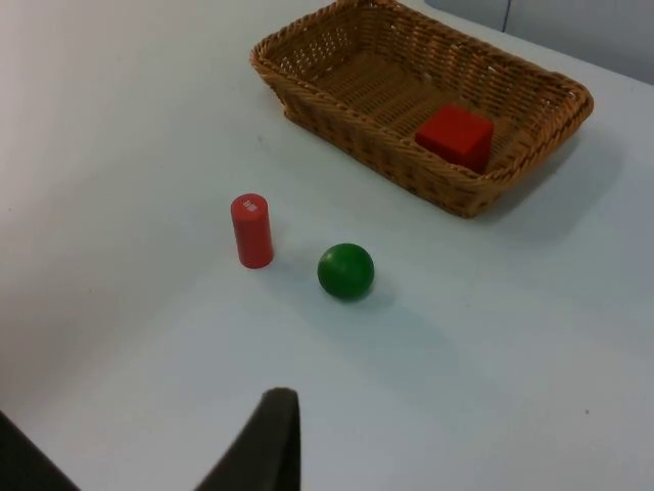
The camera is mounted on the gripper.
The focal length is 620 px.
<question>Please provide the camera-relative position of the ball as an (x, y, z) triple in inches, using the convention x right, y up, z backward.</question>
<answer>[0.6, -0.2, -18.5]</answer>
